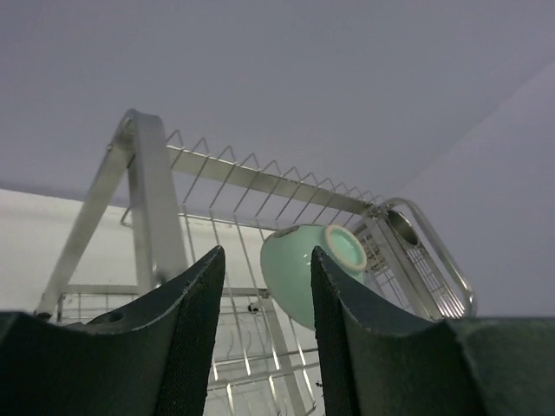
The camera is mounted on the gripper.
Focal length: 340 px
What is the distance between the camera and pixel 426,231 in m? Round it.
Around 0.46 metres.
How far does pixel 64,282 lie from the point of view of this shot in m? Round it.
Around 0.43 metres.
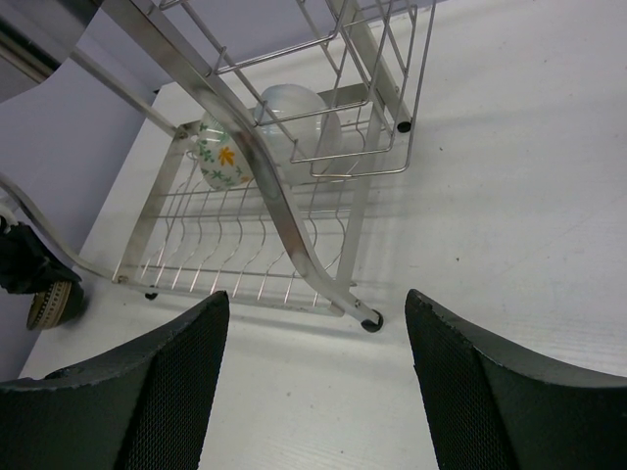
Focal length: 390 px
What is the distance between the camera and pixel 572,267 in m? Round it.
Around 0.33 metres.
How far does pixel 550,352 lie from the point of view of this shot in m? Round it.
Around 0.31 metres.
